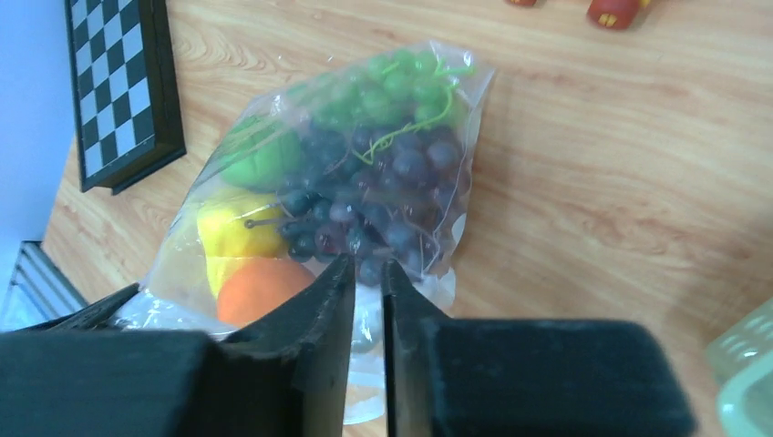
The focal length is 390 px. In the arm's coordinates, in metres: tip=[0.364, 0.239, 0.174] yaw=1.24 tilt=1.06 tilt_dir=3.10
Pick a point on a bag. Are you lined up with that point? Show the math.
Bag: at (365, 173)
Going straight down, the gripper lands at: (473, 262)
Gap right in the image ~ -0.055 m
Gap up in the image ~ 0.059 m
Image right, in the arm's axes = (cos(yaw), sin(yaw)) = (cos(1.24), sin(1.24)) = (0.325, 0.946)
Image up, in the arm's axes = (-sin(yaw), cos(yaw)) = (-0.946, 0.325)
Move = gap right * image right + gap up * image up = -0.055 * (0.325, 0.946) + 0.059 * (-0.946, 0.325) = (-0.074, -0.033) m
Goal = tip + move = (0.364, 0.239) + (-0.074, -0.033) = (0.290, 0.206) m
Distance to move = sqrt((-0.074)**2 + (-0.033)**2) = 0.081 m
Lined up (within 0.02 m)? 0.081 >= 0.02, so no
